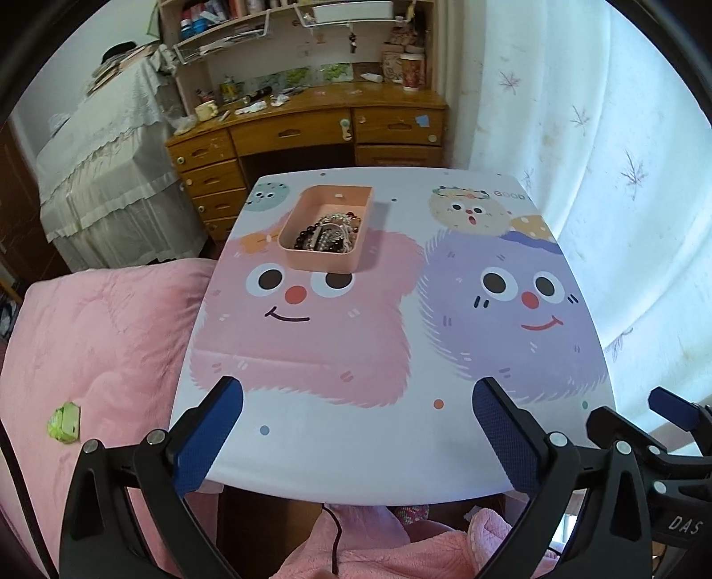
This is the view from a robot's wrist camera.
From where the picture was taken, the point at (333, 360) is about 343 mm away.
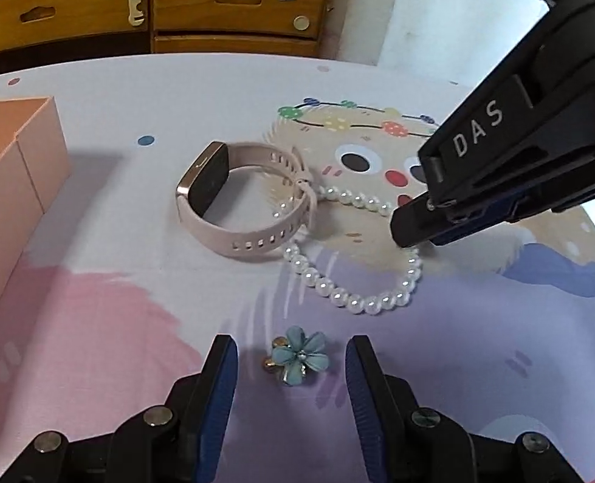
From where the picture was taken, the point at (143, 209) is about 172 mm away.
